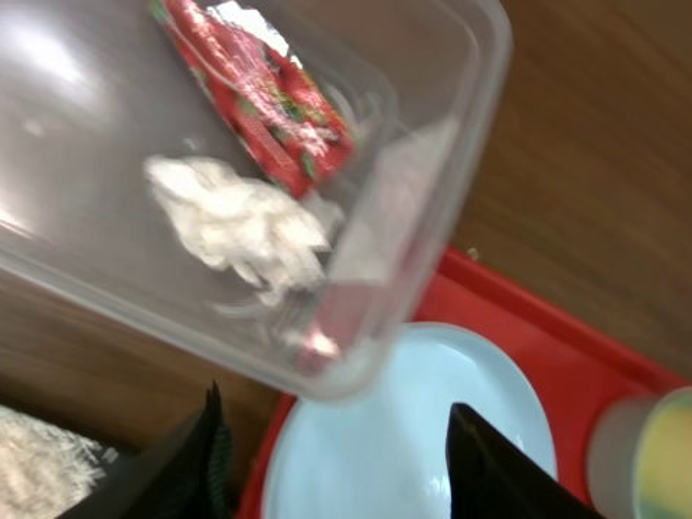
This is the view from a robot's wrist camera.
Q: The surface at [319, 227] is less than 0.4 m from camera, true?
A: yes
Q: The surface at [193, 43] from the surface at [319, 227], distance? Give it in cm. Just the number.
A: 11.4
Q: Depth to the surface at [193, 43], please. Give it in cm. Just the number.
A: 23.6
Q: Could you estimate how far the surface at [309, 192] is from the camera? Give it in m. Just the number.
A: 0.246
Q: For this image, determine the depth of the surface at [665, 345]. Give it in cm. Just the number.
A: 37.7
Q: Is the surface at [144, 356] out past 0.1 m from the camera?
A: yes
